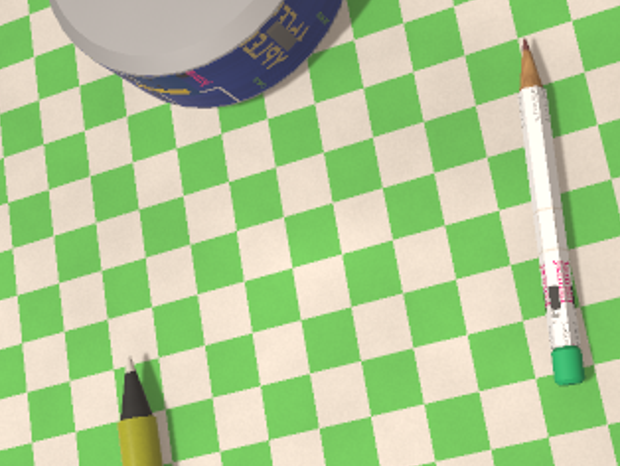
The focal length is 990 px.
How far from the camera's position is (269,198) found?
0.291 metres

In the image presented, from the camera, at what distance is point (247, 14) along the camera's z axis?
0.266m

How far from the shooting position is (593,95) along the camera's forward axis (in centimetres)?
25.7

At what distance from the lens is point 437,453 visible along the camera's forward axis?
25.4 centimetres

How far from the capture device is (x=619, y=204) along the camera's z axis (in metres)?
0.248

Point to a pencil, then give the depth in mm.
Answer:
(549, 226), 247 mm

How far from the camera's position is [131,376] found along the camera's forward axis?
0.947 ft
